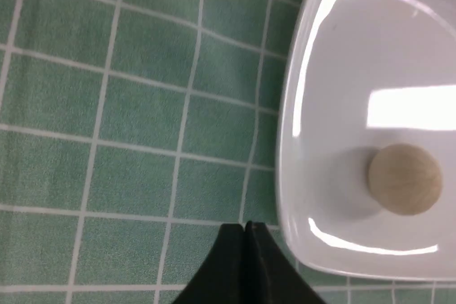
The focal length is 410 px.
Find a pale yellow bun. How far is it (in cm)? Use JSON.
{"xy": [405, 175], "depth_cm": 27.1}
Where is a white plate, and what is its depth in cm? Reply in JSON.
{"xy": [399, 71], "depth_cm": 31.1}
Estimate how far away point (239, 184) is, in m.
0.26
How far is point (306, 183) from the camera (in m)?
0.27
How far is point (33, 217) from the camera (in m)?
0.20
